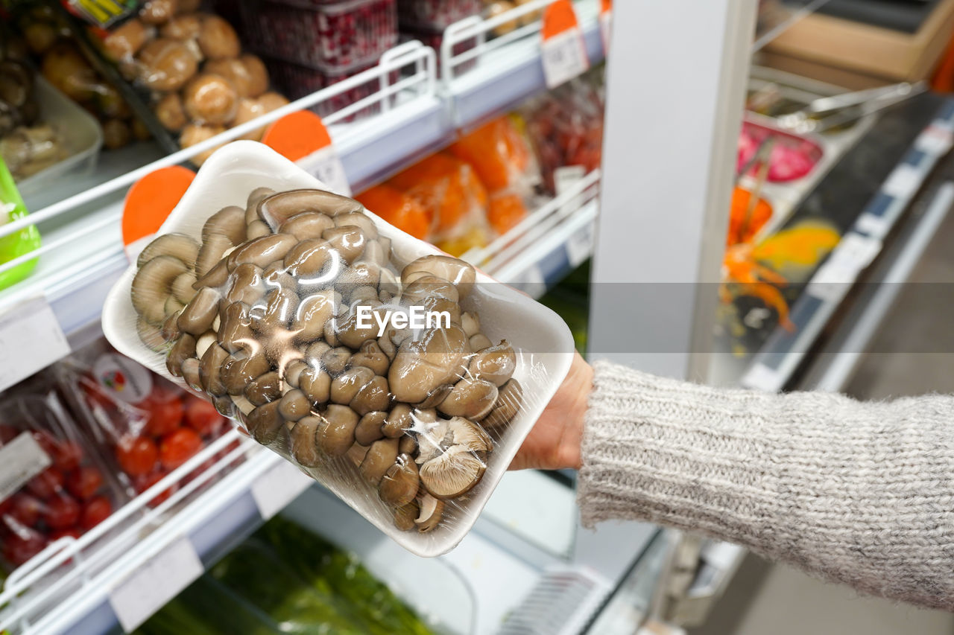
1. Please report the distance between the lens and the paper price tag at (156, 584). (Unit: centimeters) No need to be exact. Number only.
59
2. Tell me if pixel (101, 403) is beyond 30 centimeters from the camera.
yep
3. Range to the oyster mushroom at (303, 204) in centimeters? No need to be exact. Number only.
46
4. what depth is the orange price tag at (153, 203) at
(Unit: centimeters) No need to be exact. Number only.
54
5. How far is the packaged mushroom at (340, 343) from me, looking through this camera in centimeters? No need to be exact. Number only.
43
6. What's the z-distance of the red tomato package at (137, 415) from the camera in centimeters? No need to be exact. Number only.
67
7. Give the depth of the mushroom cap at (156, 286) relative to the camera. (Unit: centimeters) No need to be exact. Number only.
48
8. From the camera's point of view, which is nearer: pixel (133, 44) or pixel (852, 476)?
pixel (852, 476)
